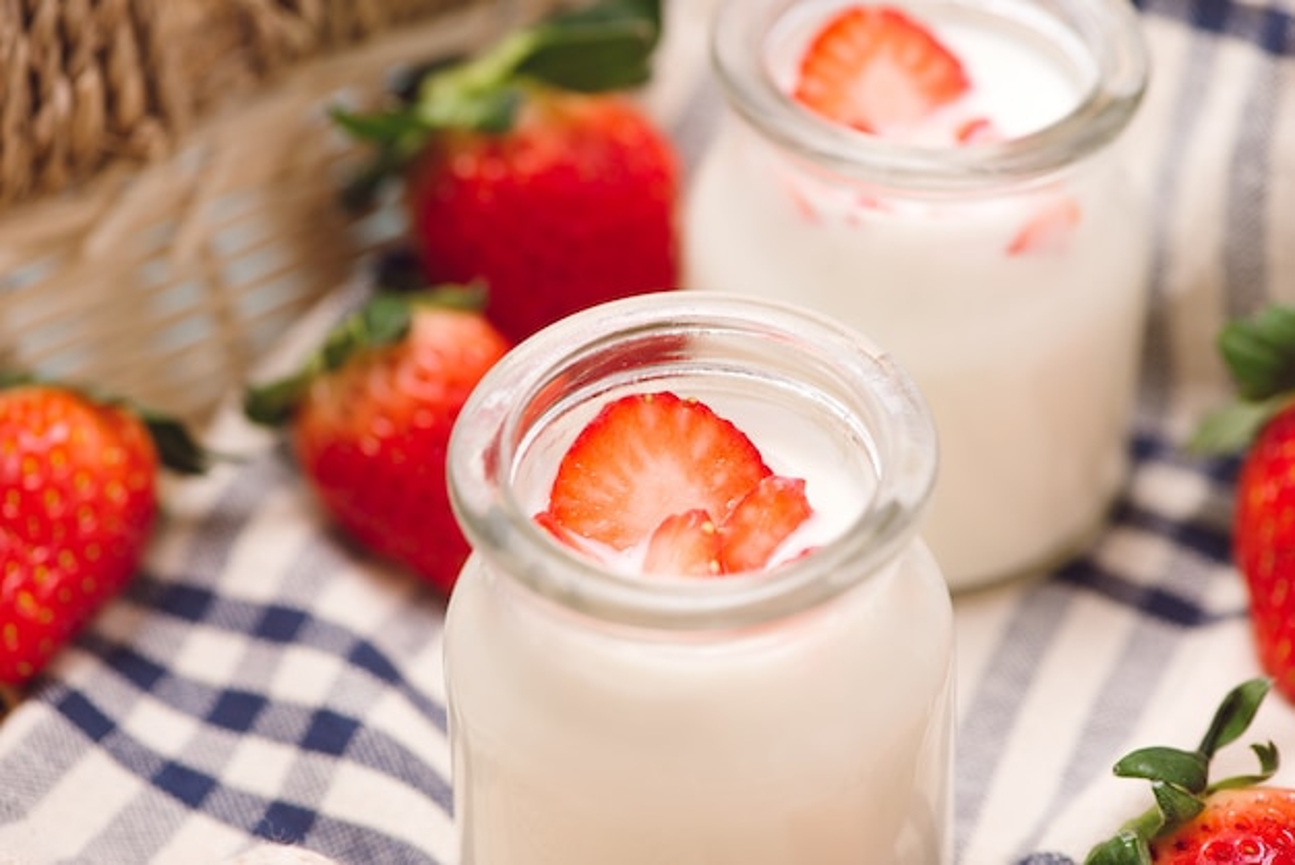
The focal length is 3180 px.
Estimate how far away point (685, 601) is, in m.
0.332
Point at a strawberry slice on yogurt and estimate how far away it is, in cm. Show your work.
Location: (671, 491)
Opposite edges: (557, 470), (809, 516)
Apparent span = √((809 − 557)² + (516 − 470)²) = 256 px
True span ≈ 2.9 cm
Distance from the camera = focal length × true span ÷ apparent span = 3180 × 2.9 ÷ 256 = 36.0 cm
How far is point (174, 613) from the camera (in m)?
0.437
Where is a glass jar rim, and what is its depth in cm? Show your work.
Location: (689, 597)
Opposite edges: (449, 472), (934, 456)
Apparent span = √((934 − 449)² + (472 − 456)²) = 485 px
True span ≈ 5.3 cm
Distance from the camera = focal length × true span ÷ apparent span = 3180 × 5.3 ÷ 485 = 34.8 cm
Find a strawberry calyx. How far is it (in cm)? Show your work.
Location: (352, 342)
Opposite edges: (245, 412), (480, 286)
Apparent span = √((480 − 245)² + (412 − 286)²) = 267 px
True span ≈ 3.7 cm
Distance from the camera = focal length × true span ÷ apparent span = 3180 × 3.7 ÷ 267 = 44.1 cm
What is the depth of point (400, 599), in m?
0.442
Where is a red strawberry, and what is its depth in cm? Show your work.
Location: (387, 423)
Opposite edges: (381, 555), (396, 296)
Apparent span = √((396 − 381)² + (555 − 296)²) = 259 px
True span ≈ 3.5 cm
Distance from the camera = focal length × true span ÷ apparent span = 3180 × 3.5 ÷ 259 = 43.0 cm
